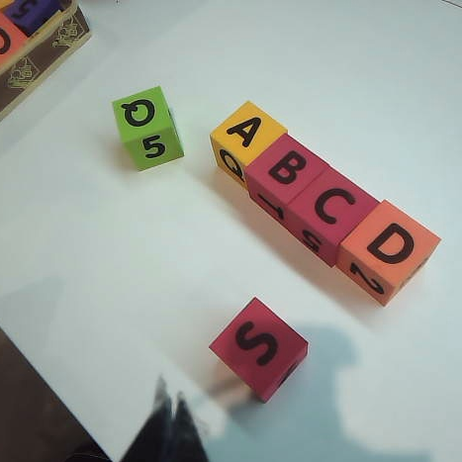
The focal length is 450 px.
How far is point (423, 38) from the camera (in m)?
0.464
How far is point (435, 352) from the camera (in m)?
0.344
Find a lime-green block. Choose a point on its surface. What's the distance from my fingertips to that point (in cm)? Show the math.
Where the fingertips would meet: pixel (172, 411), depth ≈ 9.6 cm
Lime-green block: pixel (146, 126), depth ≈ 41.7 cm
Ahead = object depth - fingertip depth = 41.7 - 9.6 = 32.1 cm
Right of the fingertips ≈ -5.4 cm
Down from the fingertips ≈ -13.9 cm
Straight-line distance = sqrt(ahead^2 + right^2 + down^2) = sqrt(32.1^2 + (-5.4)^2 + (-13.9)^2) = 35.4 cm
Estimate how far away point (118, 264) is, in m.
0.421
